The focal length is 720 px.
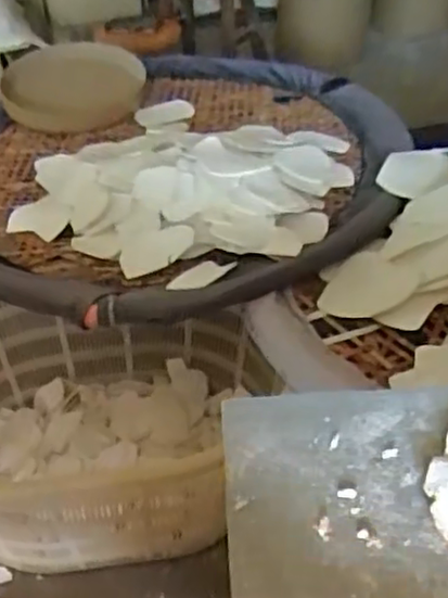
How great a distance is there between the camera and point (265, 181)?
46.69 inches

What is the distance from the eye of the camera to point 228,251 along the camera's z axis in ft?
3.632

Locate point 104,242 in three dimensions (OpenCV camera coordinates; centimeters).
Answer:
(-19.3, -8.9, 116.3)

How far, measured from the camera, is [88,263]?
3.751 ft

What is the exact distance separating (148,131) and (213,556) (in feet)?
2.987

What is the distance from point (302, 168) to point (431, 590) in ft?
3.052

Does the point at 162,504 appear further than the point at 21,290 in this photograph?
No

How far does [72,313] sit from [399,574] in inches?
27.75

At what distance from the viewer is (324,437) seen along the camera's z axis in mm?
494

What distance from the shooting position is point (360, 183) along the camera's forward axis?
48.00 inches

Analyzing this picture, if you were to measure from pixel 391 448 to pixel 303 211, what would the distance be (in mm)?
722

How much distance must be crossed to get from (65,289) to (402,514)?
28.94 inches

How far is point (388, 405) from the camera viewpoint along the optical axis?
51.1 cm

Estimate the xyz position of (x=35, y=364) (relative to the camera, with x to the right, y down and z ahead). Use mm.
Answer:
(-336, 115, 1252)

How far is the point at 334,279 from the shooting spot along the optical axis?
1.058 meters

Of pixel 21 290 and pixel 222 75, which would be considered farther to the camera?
pixel 222 75

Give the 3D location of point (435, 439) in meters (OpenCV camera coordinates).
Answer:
(0.138, 0.093, 0.485)

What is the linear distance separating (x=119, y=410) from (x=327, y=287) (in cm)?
41.1

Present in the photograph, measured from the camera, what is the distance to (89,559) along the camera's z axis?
98.3 cm

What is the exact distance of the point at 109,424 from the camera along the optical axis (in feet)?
3.875

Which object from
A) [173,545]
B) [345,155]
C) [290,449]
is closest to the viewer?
[290,449]

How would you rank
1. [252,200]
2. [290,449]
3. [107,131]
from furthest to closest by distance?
[107,131], [252,200], [290,449]

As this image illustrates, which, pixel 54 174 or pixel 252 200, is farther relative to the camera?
pixel 54 174
